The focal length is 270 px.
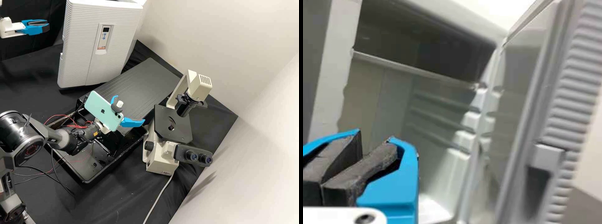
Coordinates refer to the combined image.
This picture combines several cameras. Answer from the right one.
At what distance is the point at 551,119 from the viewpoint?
0.199 meters

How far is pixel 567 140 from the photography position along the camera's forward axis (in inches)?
7.92

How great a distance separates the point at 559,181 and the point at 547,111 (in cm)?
5.3

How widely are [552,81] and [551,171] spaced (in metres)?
0.068

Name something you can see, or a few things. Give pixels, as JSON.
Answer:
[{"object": "smooth pale incubator", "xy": [326, 61]}]

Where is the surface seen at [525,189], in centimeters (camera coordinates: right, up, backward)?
(5.9, -6.3, -22.2)

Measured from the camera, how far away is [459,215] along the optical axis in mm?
529

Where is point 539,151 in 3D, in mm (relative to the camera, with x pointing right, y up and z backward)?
(64, -29, -203)

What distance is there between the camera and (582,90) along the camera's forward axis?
0.197 meters

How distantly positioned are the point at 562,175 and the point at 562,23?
0.370ft

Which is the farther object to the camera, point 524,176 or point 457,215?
point 457,215

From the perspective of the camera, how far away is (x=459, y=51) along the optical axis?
581 millimetres

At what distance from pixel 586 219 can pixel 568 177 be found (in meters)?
0.369

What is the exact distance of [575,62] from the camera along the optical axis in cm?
19.4

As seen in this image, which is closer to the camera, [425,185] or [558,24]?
[558,24]

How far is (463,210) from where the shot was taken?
528mm

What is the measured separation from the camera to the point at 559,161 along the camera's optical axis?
0.669 ft

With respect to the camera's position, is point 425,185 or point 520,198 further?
point 425,185
